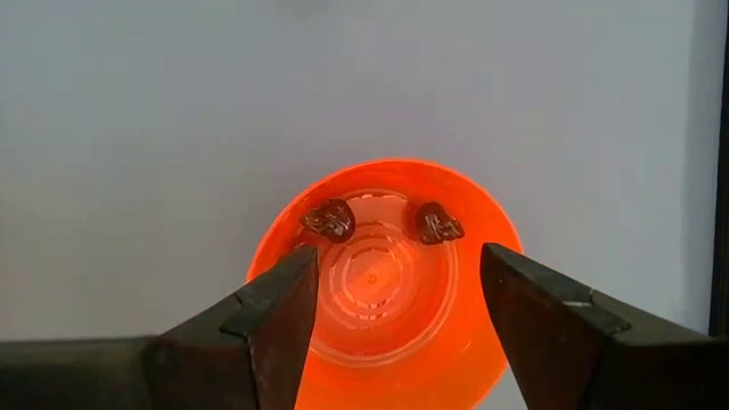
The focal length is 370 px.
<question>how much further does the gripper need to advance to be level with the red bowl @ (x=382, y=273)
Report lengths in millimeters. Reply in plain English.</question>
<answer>The approach-axis offset between the TCP and the red bowl @ (x=382, y=273) is 67 millimeters.</answer>
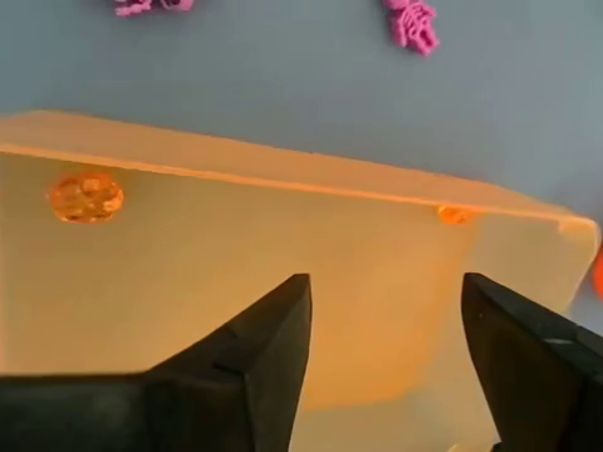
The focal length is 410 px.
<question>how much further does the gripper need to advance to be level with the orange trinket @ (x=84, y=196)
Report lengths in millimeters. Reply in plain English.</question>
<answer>The approach-axis offset between the TCP and the orange trinket @ (x=84, y=196) is 53 millimeters.</answer>
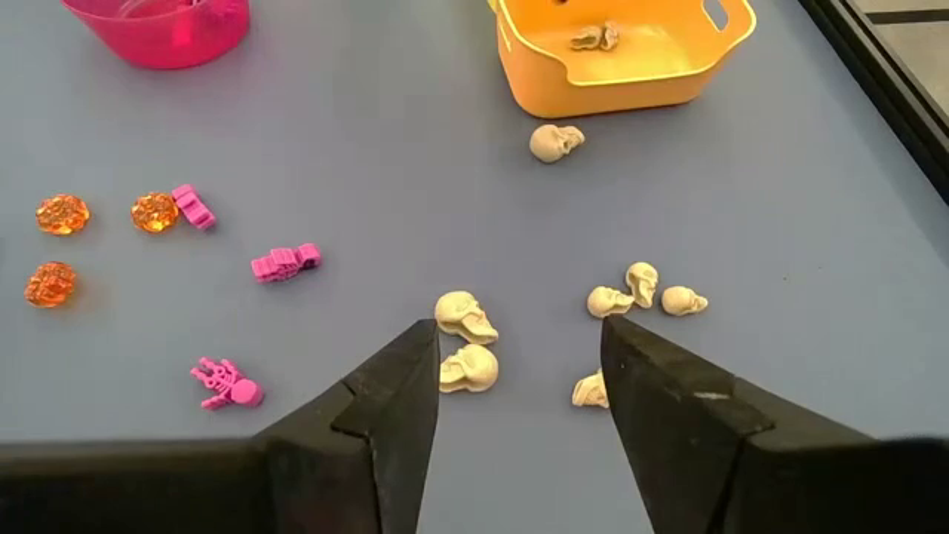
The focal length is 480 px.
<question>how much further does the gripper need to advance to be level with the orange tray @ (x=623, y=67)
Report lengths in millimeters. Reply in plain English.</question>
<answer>The approach-axis offset between the TCP and the orange tray @ (x=623, y=67) is 284 millimeters.</answer>
